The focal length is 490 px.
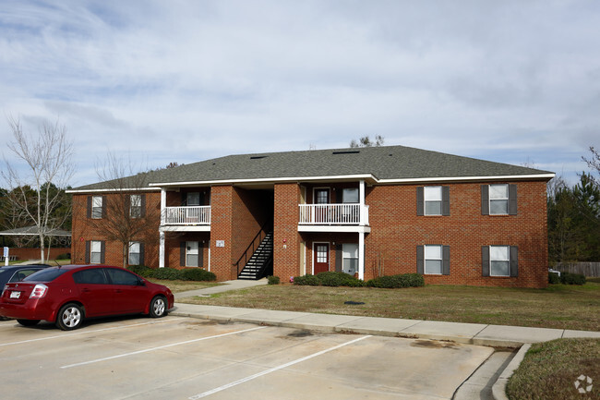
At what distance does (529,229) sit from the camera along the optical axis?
22844 millimetres

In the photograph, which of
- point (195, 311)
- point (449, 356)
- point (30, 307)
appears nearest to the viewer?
point (449, 356)

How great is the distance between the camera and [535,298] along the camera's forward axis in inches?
700

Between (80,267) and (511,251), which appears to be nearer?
(80,267)

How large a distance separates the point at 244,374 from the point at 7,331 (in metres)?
6.87

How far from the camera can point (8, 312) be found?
431 inches

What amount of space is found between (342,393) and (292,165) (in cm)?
2131

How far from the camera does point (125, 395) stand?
6242mm

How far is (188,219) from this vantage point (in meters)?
27.1

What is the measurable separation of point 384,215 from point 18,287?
1782cm

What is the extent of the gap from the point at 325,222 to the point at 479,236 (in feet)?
24.4

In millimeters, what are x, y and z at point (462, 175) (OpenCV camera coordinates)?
(7809, -1195, 23516)

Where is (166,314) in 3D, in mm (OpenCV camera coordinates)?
(-3700, 3175, 13609)

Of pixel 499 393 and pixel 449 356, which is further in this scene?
pixel 449 356

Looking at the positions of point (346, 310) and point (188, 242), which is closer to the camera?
point (346, 310)

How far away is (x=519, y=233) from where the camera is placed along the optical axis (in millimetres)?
23016

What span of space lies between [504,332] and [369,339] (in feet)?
9.59

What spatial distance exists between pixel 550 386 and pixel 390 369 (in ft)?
8.15

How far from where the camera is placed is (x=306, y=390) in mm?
6527

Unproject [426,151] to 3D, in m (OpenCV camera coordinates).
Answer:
(7.28, -2.77, 28.33)

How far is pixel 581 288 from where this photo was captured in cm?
2323

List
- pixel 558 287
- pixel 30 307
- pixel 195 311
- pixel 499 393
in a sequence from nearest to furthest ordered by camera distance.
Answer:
pixel 499 393
pixel 30 307
pixel 195 311
pixel 558 287

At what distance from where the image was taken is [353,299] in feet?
56.3
